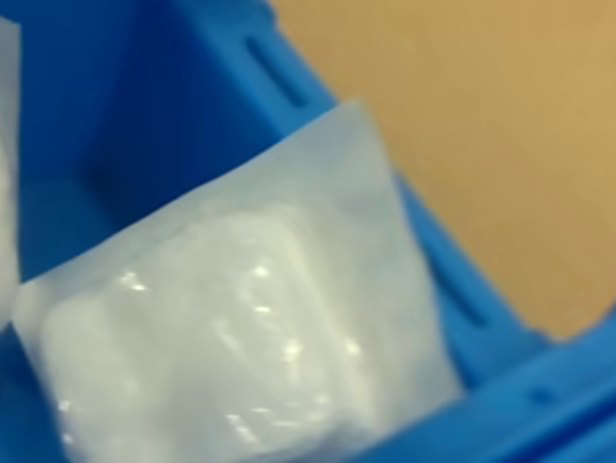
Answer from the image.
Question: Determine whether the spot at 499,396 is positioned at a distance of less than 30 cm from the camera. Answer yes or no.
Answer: yes

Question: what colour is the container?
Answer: bright blue

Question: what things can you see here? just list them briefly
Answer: plastic bin, pale packets, tan surface

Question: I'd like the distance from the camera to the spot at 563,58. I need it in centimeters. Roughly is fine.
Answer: 35 cm

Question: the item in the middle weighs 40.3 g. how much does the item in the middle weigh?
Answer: it weighs 40.3 g.

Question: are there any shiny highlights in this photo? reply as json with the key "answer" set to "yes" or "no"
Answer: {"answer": "yes"}

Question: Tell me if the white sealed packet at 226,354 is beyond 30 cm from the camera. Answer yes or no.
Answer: no

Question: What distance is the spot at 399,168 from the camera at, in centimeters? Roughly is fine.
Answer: 32 cm

